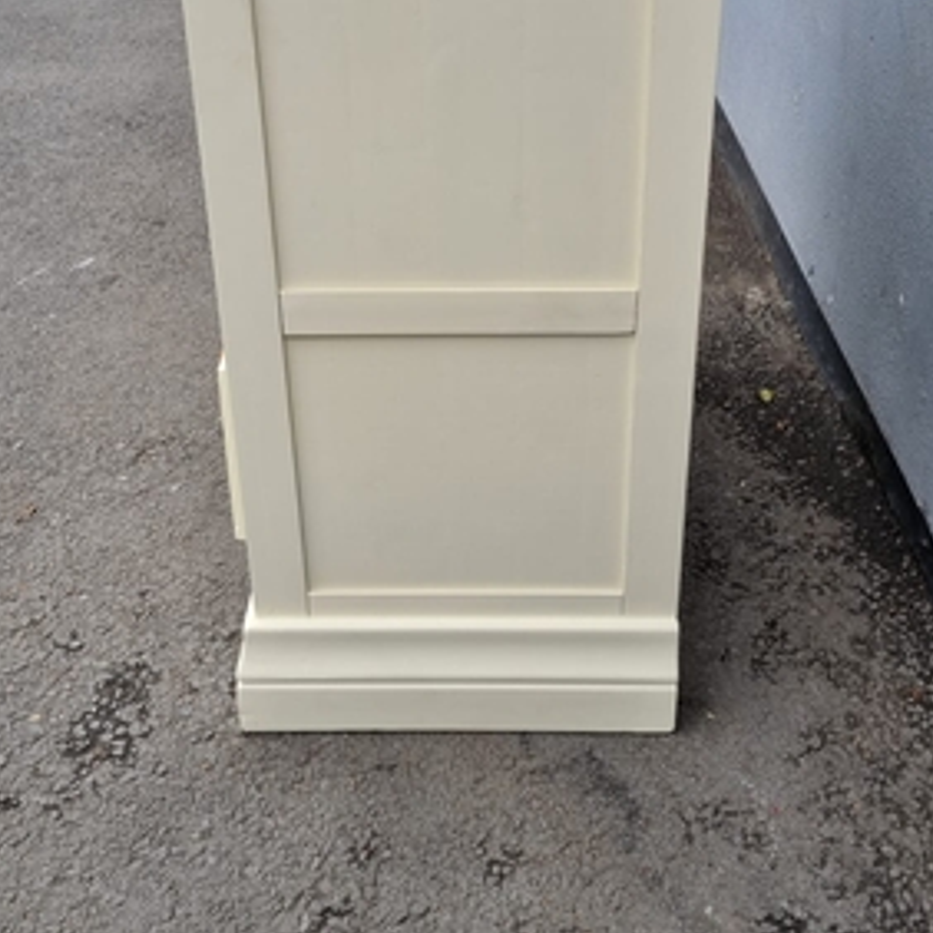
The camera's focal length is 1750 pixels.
Depth estimate for the cream painted cupboard at (454, 186), please.
A) 3.19 m B) 1.64 m
Answer: B
